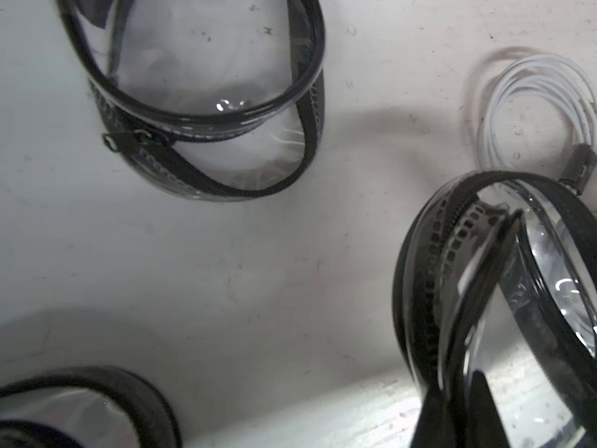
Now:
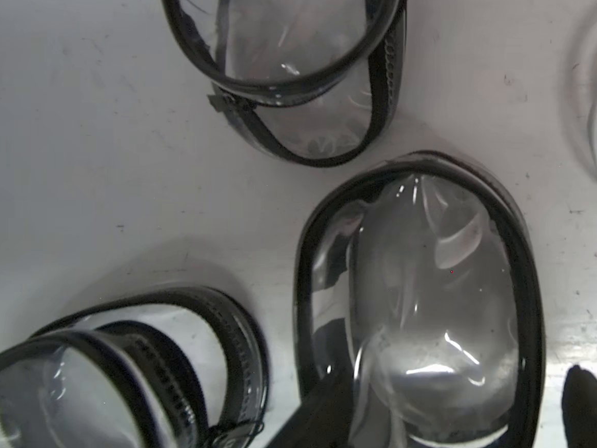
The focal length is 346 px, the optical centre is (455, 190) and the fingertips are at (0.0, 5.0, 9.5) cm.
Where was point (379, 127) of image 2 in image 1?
[310, 158]
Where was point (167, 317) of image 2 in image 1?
[42, 407]
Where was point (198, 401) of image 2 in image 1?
out of view
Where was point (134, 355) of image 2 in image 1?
out of view
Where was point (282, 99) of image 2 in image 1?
[214, 132]
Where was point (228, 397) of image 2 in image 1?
out of view
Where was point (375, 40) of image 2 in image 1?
[310, 81]
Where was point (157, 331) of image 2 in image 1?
[33, 424]
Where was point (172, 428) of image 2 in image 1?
out of view
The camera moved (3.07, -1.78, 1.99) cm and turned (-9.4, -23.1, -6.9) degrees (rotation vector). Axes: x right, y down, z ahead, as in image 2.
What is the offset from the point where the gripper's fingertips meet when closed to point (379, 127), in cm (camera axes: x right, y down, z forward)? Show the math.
Match in image 1: (310, 158)
Lens distortion: small
With the camera's turn undone = (310, 158) rotated by (9.4, 23.1, 6.9) degrees = (463, 95)
Disparity in x = 463 − 379 = 84 px
Pixels from centre = 463 − 455 = 8 px
Depth = (focal length × move right − pixels from centre × move ahead) ÷ disparity = (346 × 3.07 − 8 × 1.99) ÷ 84 = (1062.22 − 15.92) ÷ 84 = 1046.3 ÷ 84 = 12.5 cm
Right of the camera ≈ -2.7 cm
Down from the camera ≈ -2.1 cm
Offset = (right, down, depth) − fingertips = (-2.7, -2.1, 12.5) − (0.0, 5.0, 9.5) = (-2.7, -7.1, 3.0) cm
Between the fingers? no
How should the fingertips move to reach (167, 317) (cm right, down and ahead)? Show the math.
Match in image 1: (42, 407)
Lens distortion: small
With the camera's turn undone = (42, 407) rotated by (9.4, 23.1, 6.9) degrees = (281, 261)
Disparity in x = 281 − 167 = 114 px
Pixels from centre = 281 − 455 = -174 px
Depth = (focal length × move right − pixels from centre × move ahead) ÷ disparity = (346 × 3.07 − (-174) × 1.99) ÷ 114 = (1062.22 − (-346.26)) ÷ 114 = 1408.48 ÷ 114 = 12.4 cm
Right of the camera ≈ -10.3 cm
Down from the camera ≈ 4.3 cm
Offset = (right, down, depth) − fingertips = (-10.3, 4.3, 12.4) − (0.0, 5.0, 9.5) = (-10.3, -0.7, 2.9) cm
Between the fingers? no
